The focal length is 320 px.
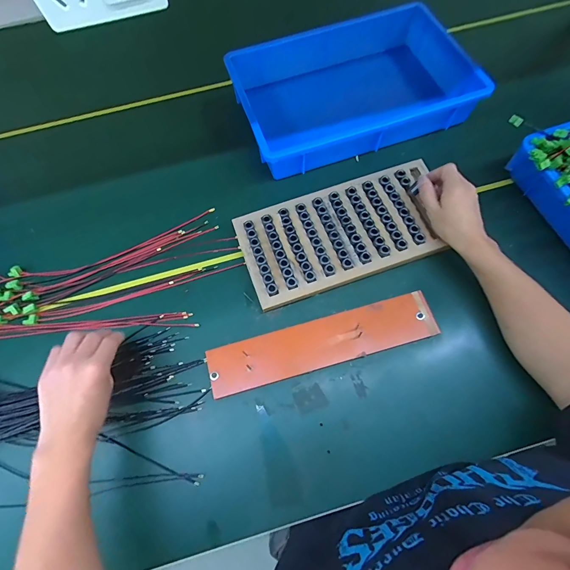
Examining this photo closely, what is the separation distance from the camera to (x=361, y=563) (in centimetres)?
27.8

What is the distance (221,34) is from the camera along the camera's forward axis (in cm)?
111.7

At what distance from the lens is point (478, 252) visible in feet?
1.542

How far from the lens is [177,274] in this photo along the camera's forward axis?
54.7 cm

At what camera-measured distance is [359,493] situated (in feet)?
1.363

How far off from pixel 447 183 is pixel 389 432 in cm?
37.0

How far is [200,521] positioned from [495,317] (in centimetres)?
49.1

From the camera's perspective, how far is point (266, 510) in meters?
0.414

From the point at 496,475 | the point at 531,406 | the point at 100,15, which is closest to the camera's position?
the point at 100,15

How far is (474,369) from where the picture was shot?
45.8 centimetres

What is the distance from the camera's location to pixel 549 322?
1.408 ft

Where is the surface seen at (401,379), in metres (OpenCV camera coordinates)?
(0.167, 0.135, 0.463)

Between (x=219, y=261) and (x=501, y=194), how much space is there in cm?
50.4

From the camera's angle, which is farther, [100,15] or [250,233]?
[250,233]

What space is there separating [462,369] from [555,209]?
0.957 ft

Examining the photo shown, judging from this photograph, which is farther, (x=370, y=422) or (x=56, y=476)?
(x=370, y=422)

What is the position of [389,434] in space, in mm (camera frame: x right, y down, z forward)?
(143, 203, 441)

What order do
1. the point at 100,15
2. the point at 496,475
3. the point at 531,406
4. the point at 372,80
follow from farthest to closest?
1. the point at 372,80
2. the point at 531,406
3. the point at 496,475
4. the point at 100,15

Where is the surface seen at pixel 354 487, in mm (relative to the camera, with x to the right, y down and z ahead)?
(90, 262, 419)

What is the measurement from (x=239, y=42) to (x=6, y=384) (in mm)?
1193

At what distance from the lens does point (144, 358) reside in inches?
19.35

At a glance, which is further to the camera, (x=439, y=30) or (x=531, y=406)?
(x=439, y=30)

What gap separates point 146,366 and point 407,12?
78.3 centimetres
